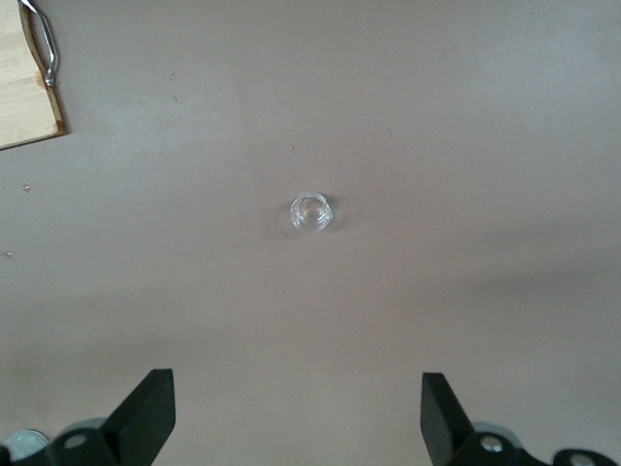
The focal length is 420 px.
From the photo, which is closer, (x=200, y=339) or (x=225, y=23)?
(x=225, y=23)

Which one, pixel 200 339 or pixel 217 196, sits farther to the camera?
pixel 200 339

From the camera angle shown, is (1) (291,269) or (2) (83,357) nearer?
(1) (291,269)

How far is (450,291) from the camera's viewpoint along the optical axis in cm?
58.1

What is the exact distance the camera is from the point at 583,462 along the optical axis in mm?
93

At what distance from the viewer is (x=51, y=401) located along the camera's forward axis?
0.659m

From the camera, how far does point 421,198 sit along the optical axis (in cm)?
56.0

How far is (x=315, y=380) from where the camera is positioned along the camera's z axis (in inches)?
24.48

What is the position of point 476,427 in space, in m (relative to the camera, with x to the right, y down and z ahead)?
(0.247, 0.290, 0.618)

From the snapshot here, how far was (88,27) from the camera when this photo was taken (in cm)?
55.1

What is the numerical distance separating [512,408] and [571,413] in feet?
0.284

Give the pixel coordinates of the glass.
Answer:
[311, 212]

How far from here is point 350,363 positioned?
613mm

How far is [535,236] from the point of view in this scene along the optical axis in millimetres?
557

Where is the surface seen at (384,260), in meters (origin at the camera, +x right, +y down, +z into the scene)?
(0.103, 0.038, 0.580)

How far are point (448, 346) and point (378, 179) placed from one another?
260mm

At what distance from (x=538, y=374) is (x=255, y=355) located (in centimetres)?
41.1

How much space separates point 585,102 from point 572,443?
492 millimetres
